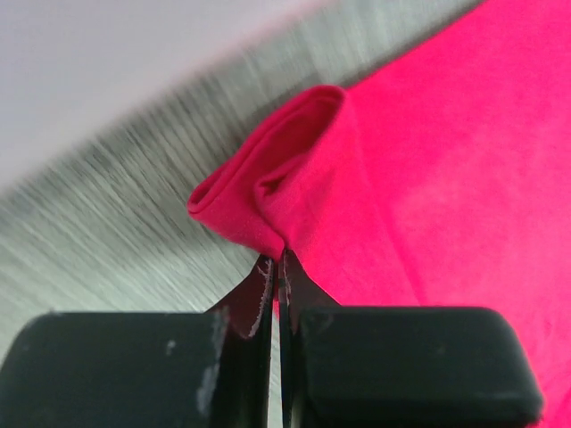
Operator: Tell me the distance from the camera to the point at (x=538, y=127).
Robot: 19.5 centimetres
Operator: Compare the depth of the point at (x=164, y=360) and the point at (x=376, y=59); which is closer to the camera?
Robot: the point at (x=164, y=360)
Operator: The point at (x=271, y=265) closer than the point at (x=156, y=325)? Write 1 for yes and 0 for no.
Robot: 0
Operator: Quick one: depth of the point at (x=36, y=255)?
Robot: 12.5 centimetres
Operator: Could you estimate how far the point at (x=366, y=80) is from the camera?
Robot: 14.4 centimetres
Operator: Estimate, in the real 3D scene, the distance from the point at (x=366, y=80) to the point at (x=376, y=59).
Robot: 1.0 centimetres
Operator: In three-dimensional space, how far apart are the point at (x=538, y=127) and the point at (x=156, y=325)?
Robot: 23.2 centimetres
Operator: Compute the norm of the vector from the point at (x=36, y=255) to the point at (x=164, y=360).
Robot: 12.4 centimetres
